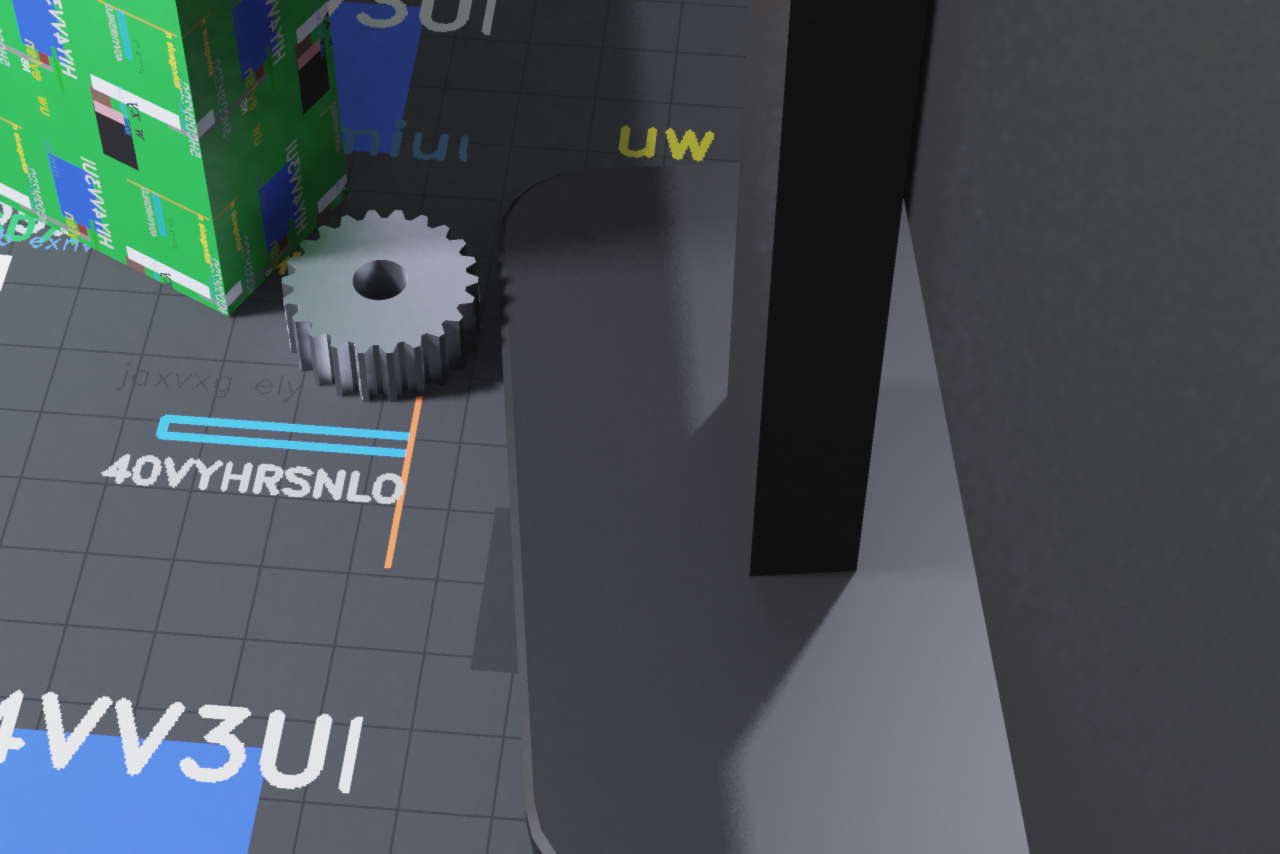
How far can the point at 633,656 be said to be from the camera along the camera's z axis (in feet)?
1.91

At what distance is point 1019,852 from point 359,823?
0.14 meters

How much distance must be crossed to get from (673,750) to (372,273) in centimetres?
15.8

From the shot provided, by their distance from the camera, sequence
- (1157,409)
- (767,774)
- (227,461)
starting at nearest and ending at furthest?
(1157,409), (767,774), (227,461)

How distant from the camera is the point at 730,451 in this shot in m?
0.62

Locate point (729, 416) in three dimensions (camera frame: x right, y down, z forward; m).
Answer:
(0.022, -0.003, 0.626)

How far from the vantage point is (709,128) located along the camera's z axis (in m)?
0.70

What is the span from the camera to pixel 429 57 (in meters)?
0.72

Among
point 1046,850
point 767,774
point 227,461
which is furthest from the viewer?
point 227,461

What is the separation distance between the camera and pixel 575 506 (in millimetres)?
608

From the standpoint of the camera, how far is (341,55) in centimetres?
72.2

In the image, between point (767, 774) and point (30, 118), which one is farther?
point (30, 118)

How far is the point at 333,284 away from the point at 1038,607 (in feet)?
0.94

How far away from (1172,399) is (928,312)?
0.18 m

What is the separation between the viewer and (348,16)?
73.2 centimetres

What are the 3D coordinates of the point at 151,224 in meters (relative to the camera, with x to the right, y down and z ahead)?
(-0.123, -0.051, 0.648)

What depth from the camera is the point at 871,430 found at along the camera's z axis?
557mm

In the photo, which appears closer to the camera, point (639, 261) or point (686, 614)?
point (686, 614)

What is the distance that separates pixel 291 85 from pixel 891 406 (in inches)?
6.61

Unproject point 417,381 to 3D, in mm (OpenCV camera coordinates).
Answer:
(-55, -11, 638)

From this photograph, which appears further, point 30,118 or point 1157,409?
point 30,118

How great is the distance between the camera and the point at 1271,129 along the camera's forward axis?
0.27m

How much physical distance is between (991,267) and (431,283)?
0.799ft
